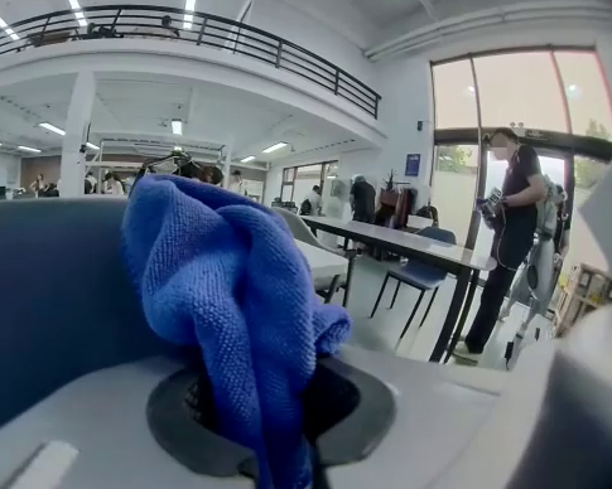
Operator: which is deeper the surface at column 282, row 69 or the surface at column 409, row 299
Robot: The surface at column 282, row 69, it's more distant.
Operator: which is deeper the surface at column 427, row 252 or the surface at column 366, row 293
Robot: The surface at column 366, row 293, it's more distant.
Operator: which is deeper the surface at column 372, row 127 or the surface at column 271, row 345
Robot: The surface at column 372, row 127, it's more distant.
